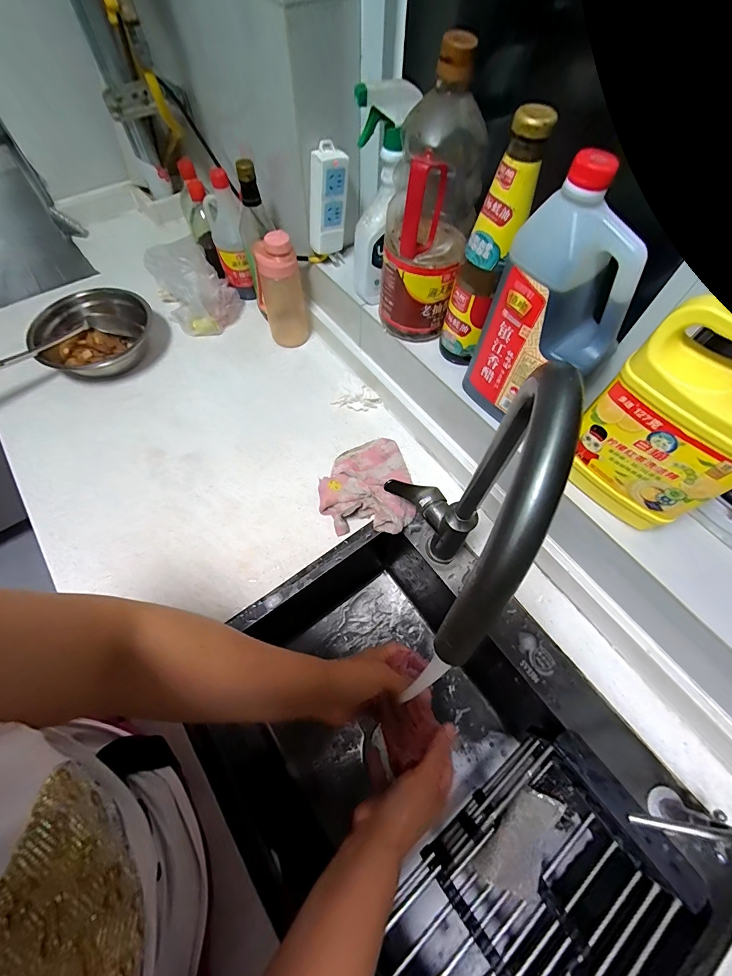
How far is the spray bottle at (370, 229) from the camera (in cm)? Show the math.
Opposite edges: (378, 80), (378, 303)
True size ≈ 31.5 cm
Size in pixels = 303 - 80 = 223 px
Focal length ≈ 370 px
Distance from the camera = focal length · true size / size in pixels = 370 · 31.5 / 223 = 52.3 cm
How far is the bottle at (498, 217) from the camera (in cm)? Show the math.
Opposite edges: (544, 105), (449, 360)
True size ≈ 33.4 cm
Size in pixels = √((544 - 449)² + (360 - 105)²) = 272 px
Distance from the camera = focal length · true size / size in pixels = 370 · 33.4 / 272 = 45.4 cm
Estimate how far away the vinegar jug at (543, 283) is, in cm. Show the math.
Opposite edges: (600, 149), (501, 418)
True size ≈ 31.6 cm
Size in pixels = √((600 - 501)² + (418 - 149)²) = 287 px
Distance from the camera = focal length · true size / size in pixels = 370 · 31.6 / 287 = 40.7 cm
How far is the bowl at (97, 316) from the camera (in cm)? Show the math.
Opposite edges: (26, 334), (148, 333)
True size ≈ 24.0 cm
Size in pixels = √((148 - 26)² + (334 - 333)²) = 122 px
Distance from the camera = focal length · true size / size in pixels = 370 · 24.0 / 122 = 72.8 cm
